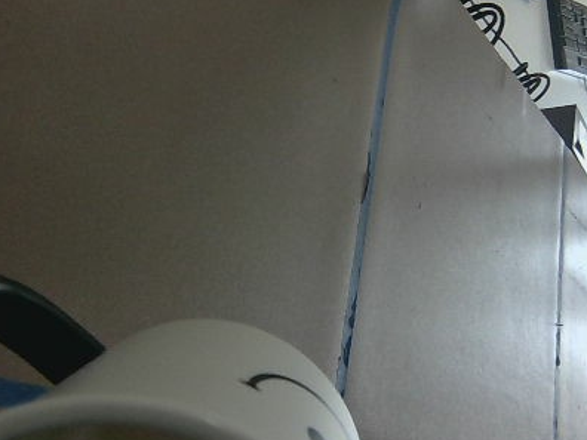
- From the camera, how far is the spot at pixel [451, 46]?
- I'd say 57.4 centimetres.
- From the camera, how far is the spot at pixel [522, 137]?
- I'd say 69.9 centimetres.
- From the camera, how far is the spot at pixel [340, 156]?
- I'd say 43.5 centimetres.
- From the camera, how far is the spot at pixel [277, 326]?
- I'd say 38.0 centimetres.
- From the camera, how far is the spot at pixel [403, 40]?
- I'd say 50.9 centimetres.
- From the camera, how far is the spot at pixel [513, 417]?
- I'd say 62.9 centimetres.
